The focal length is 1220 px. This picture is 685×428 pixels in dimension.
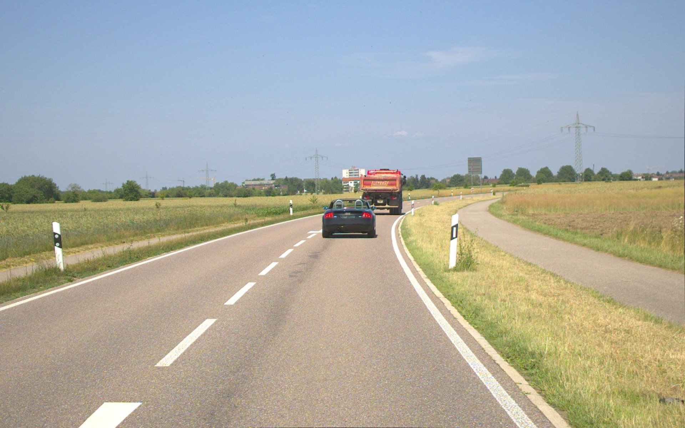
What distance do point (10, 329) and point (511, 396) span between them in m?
6.60

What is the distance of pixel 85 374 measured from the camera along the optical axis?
10213 mm

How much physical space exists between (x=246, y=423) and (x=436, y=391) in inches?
75.9

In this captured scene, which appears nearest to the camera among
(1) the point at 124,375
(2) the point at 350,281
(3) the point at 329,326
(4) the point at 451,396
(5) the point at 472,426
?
(5) the point at 472,426

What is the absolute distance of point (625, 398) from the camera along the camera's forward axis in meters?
8.84

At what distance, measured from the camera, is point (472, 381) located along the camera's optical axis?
9984 mm

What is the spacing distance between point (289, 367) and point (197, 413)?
2139mm

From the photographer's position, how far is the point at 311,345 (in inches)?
476

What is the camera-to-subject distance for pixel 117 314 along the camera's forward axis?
1517cm

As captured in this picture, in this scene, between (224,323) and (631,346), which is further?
(224,323)

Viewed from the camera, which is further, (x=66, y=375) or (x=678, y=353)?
(x=678, y=353)

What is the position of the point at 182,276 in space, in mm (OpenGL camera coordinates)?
(-2811, -1183, -21771)

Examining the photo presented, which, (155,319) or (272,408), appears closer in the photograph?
(272,408)

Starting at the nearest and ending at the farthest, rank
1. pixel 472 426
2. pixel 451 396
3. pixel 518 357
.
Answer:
pixel 472 426, pixel 451 396, pixel 518 357

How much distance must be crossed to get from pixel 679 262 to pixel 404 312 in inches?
552

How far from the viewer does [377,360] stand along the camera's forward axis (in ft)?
36.3

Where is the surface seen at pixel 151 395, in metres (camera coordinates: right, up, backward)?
(-1.41, -1.37, -9.13)

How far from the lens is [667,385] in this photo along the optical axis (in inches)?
373

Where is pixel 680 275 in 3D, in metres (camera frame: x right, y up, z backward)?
(7.09, -1.36, -25.47)

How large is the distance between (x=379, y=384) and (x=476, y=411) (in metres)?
1.23

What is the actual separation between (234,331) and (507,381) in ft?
14.1

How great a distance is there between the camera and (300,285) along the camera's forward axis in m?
19.8

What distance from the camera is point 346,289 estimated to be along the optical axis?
1890 centimetres
